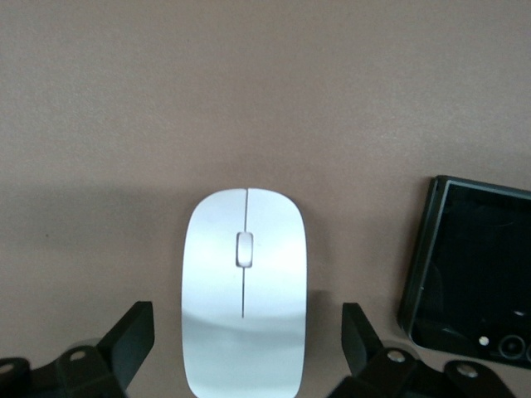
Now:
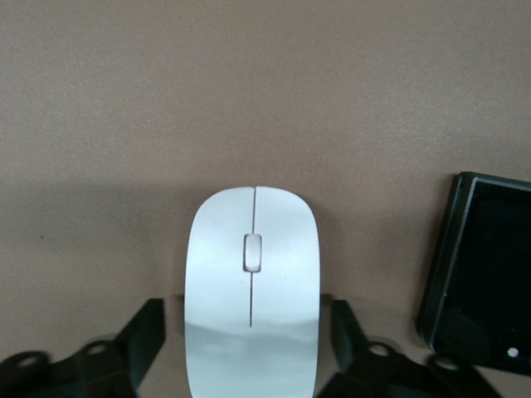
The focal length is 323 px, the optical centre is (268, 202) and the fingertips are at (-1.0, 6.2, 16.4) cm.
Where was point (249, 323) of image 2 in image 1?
[241, 314]
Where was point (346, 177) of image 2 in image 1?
[332, 179]
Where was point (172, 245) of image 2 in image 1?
[169, 243]
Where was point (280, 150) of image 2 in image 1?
[271, 155]
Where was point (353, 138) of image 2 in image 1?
[339, 143]
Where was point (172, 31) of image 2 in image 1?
[171, 44]
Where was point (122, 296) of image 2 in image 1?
[122, 291]
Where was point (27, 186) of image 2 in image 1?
[33, 187]
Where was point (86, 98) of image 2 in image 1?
[90, 105]
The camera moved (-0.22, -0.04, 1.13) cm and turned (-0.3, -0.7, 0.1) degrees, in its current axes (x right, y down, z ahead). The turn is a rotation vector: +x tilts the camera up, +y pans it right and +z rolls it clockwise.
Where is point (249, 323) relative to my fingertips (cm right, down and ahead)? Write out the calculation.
In image 1: (241, 314)
Lens distortion: small
Corrected for the turn = (241, 314) rotated by (0.3, 0.7, -0.1) degrees = (245, 312)
Disparity in y = 312 − 323 = -11 px
Pixels from centre = 312 − 202 = 110 px
Depth = (focal length × move down − pixels from centre × move ahead) ÷ disparity = (323 × (-0.04) − 110 × 1.13) ÷ (-11) = (-12.92 − 124.3) ÷ (-11) = -137.22 ÷ (-11) = 12.5 cm
Right of the camera = (x − centre x) × depth ÷ focal length = (249 − 268) × 12.5 ÷ 323 = -0.7 cm
Down from the camera = (y − centre y) × depth ÷ focal length = (323 − 202) × 12.5 ÷ 323 = 4.7 cm
From the fingertips = (right, down, depth) − fingertips = (-0.7, 4.7, 12.5) − (-1.0, 6.2, 16.4) = (0.3, -1.5, -3.9) cm
Would closing now pinch that exact spot? no
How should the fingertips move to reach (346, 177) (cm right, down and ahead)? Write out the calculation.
In image 1: (332, 179)
Lens distortion: small
Corrected for the turn = (332, 179) rotated by (0.3, 0.7, -0.1) degrees = (336, 177)
Disparity in x = 336 − 346 = -10 px
Pixels from centre = 336 − 268 = 68 px
Depth = (focal length × move right − pixels from centre × move ahead) ÷ disparity = (323 × (-0.22) − 68 × 1.13) ÷ (-10) = (-71.06 − 76.84) ÷ (-10) = -147.9 ÷ (-10) = 14.8 cm
Right of the camera = (x − centre x) × depth ÷ focal length = (346 − 268) × 14.8 ÷ 323 = 3.6 cm
Down from the camera = (y − centre y) × depth ÷ focal length = (177 − 202) × 14.8 ÷ 323 = -1.1 cm
From the fingertips = (right, down, depth) − fingertips = (3.6, -1.1, 14.8) − (-1.0, 6.2, 16.4) = (4.6, -7.3, -1.6) cm
Would closing now pinch that exact spot? no
